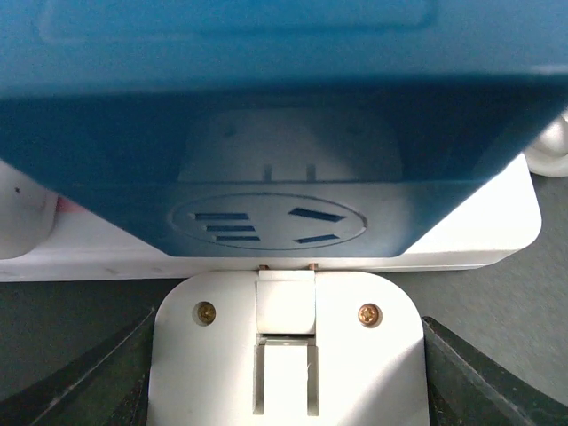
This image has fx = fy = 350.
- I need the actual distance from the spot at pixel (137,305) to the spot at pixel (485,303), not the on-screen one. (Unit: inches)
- 4.2in
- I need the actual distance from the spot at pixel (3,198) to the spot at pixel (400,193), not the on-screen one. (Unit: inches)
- 3.0in
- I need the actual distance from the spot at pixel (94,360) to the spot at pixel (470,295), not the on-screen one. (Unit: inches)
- 3.9in
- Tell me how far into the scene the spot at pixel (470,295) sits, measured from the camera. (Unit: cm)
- 10.3cm
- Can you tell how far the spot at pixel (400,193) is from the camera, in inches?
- 1.9in
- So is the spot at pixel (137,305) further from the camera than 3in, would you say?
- yes
